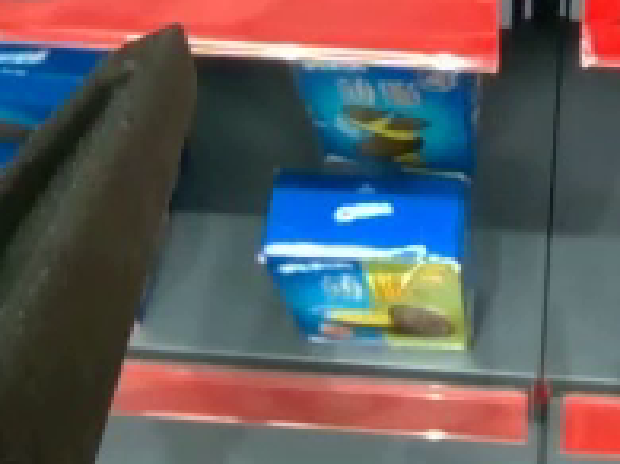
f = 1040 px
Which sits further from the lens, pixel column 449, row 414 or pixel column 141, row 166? pixel column 449, row 414
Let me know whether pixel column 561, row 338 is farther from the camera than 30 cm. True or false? true
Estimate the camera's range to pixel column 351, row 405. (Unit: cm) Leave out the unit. 59.6
